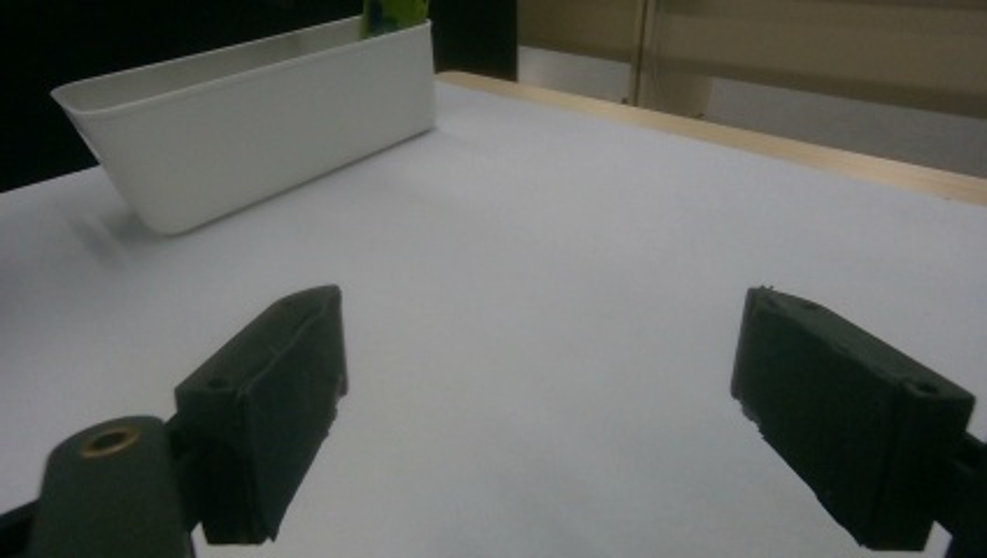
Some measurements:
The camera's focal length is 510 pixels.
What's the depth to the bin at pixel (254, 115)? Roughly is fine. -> 36 centimeters
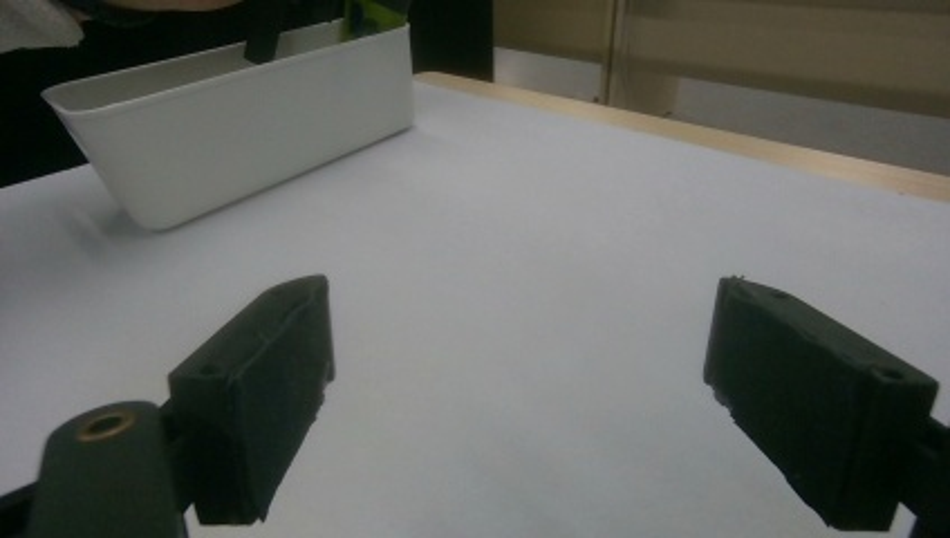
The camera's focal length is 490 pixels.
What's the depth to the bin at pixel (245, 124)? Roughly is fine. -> 37 centimeters
